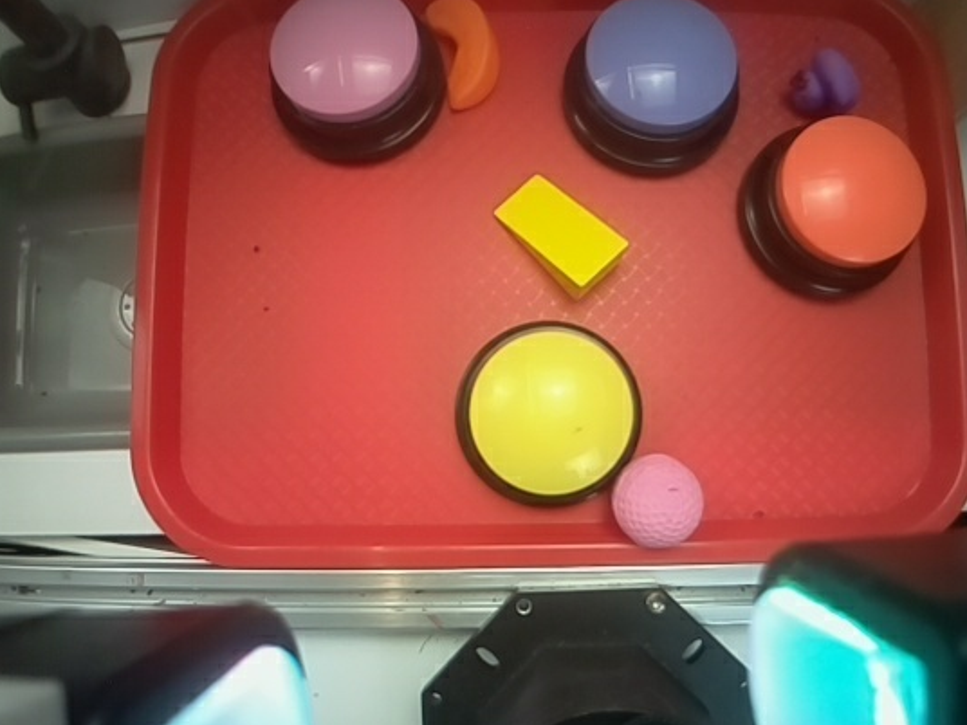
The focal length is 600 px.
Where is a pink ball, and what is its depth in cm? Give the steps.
Position in the image: (659, 498)
Edge pixels: (624, 468), (690, 535)
Size in pixels = sqrt((690 - 624)^2 + (535 - 468)^2) = 94 px
True size ≈ 4.2 cm
Depth = focal length * true size / size in pixels = 600 * 4.2 / 94 = 26.8 cm
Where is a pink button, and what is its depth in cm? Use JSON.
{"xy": [343, 55], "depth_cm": 26.3}
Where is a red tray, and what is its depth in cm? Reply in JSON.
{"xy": [311, 347], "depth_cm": 29.1}
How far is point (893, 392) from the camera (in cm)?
29.1
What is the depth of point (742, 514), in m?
0.29
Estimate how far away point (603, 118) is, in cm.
27.7
